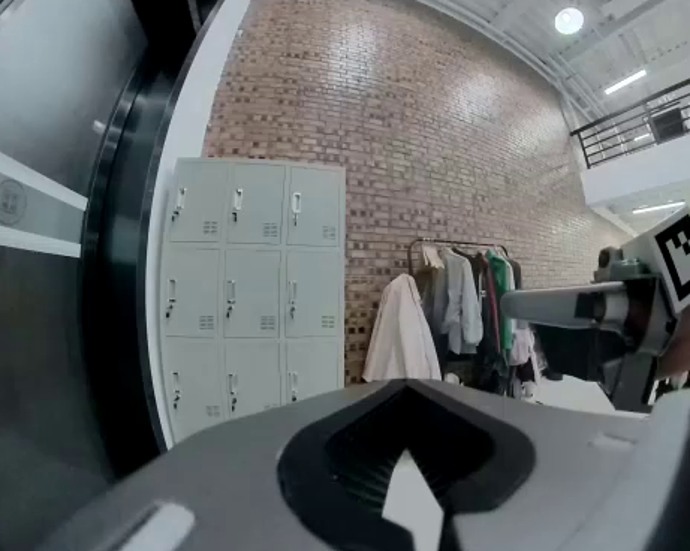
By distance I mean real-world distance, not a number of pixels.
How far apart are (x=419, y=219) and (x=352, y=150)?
0.73 m

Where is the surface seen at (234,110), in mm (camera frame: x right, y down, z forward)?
(-798, -1191, 1314)

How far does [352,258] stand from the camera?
150.0 centimetres

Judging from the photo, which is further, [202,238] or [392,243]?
[392,243]

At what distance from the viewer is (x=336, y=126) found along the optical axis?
1.52m

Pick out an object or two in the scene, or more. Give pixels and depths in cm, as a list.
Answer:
- lockers [255,292]: 93.4 cm

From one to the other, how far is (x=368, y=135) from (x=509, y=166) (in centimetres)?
167.7

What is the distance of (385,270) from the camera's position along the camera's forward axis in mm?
1570

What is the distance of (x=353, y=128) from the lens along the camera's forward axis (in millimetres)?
1561

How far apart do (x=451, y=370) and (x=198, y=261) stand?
67.44 inches

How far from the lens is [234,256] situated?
0.92 meters

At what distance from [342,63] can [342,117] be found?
669 mm

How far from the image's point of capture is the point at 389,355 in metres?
1.39

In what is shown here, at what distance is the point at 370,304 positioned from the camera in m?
1.52

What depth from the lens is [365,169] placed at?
1570 millimetres

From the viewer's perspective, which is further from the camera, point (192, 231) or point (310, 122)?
point (310, 122)

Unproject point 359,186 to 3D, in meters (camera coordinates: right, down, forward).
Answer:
(0.107, -0.639, 1.548)

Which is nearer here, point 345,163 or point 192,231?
point 192,231
